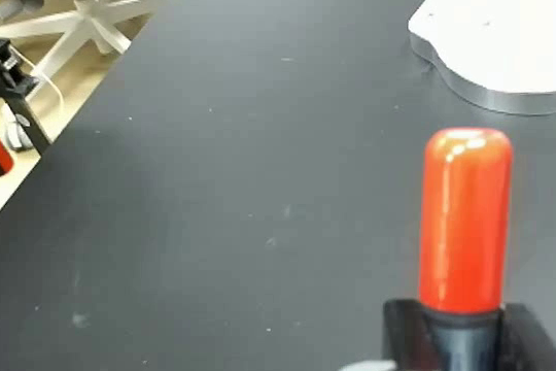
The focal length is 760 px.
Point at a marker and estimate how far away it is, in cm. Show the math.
Pixel: (471, 155)
Opposite edges: (419, 285), (501, 290)
Span in the image = √((501 - 419)² + (290 - 285)²) = 82 px
Real span ≈ 1.7 cm
Depth = focal length × real span / span in the image = 760 × 1.7 / 82 = 15.8 cm
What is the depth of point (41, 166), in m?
0.569
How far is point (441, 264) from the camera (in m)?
0.158
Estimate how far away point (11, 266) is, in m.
0.506
